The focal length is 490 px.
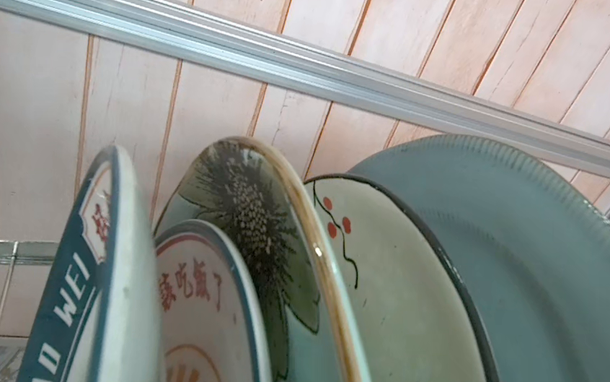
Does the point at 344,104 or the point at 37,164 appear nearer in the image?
the point at 344,104

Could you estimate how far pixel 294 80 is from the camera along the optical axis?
43.9 cm

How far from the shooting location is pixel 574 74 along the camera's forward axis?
47.2 cm

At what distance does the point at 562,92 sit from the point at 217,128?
14.18 inches

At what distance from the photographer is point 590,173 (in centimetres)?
54.1

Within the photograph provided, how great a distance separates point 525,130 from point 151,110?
377 mm

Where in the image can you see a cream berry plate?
[401, 327]

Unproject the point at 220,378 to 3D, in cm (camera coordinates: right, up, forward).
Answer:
(-2.1, -4.5, 13.1)

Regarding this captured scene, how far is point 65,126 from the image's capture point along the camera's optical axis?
1.549ft

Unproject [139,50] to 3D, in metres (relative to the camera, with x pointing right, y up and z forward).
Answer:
(-0.137, 0.113, 0.439)

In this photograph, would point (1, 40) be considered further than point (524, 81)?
No

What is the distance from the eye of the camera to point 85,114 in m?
0.468

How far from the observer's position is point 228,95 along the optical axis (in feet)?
1.534

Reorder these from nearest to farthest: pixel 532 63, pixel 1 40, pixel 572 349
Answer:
pixel 572 349 < pixel 1 40 < pixel 532 63

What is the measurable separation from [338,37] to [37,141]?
0.286 m

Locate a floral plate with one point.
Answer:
(265, 236)

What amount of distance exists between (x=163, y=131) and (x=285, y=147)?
0.115 m

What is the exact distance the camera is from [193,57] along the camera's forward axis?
16.42 inches

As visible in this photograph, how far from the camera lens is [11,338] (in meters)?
0.587

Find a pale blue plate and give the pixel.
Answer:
(573, 356)
